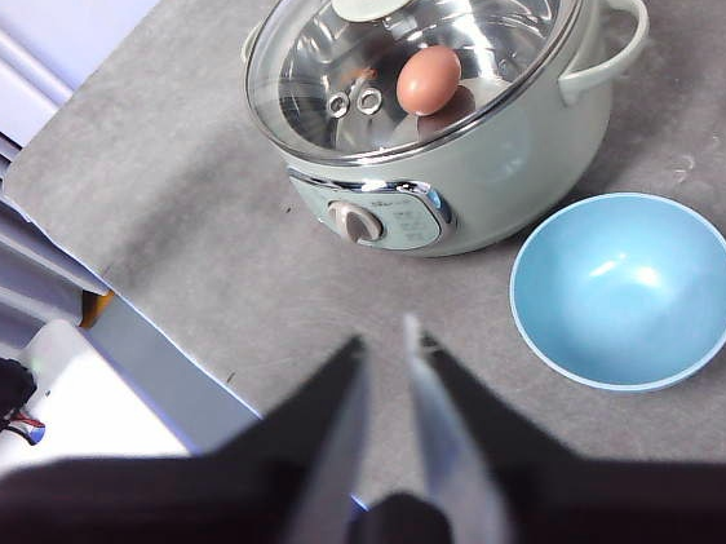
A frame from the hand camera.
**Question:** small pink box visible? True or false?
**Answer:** false

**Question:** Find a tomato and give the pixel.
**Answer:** There isn't a tomato in this view.

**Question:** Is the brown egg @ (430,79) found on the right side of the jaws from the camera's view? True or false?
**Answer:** true

